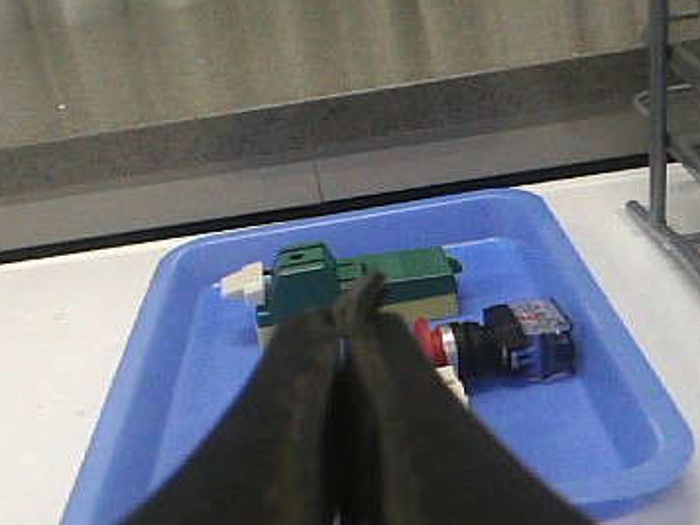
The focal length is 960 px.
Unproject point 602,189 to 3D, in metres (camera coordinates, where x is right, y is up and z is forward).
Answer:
(0.186, 0.054, 0.712)

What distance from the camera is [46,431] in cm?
54.2

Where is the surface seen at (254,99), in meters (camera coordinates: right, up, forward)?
(-0.075, 0.128, 0.748)

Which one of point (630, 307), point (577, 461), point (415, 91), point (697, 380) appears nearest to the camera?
point (577, 461)

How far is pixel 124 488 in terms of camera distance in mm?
455

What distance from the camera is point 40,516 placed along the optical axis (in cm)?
47.6

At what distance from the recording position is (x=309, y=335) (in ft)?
0.372

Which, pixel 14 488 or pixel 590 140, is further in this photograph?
pixel 590 140

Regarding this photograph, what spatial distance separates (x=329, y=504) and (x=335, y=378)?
0.049 feet

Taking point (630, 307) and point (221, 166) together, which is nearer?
point (630, 307)

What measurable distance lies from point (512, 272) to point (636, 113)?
0.659ft

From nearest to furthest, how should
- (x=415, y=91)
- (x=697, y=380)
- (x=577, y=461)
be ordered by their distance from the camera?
(x=577, y=461), (x=697, y=380), (x=415, y=91)

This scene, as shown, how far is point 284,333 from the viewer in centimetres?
11.5

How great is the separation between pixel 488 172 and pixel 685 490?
0.375m

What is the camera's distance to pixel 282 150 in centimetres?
74.2

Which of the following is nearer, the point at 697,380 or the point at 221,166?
the point at 697,380

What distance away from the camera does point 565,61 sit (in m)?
0.705

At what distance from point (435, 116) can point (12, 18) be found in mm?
793

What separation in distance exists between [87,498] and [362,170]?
0.383 m

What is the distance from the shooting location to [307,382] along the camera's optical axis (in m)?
0.101

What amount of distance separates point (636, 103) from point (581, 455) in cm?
32.8

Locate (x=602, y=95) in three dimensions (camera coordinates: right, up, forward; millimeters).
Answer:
(190, 125, 718)

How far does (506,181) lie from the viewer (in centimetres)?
75.4
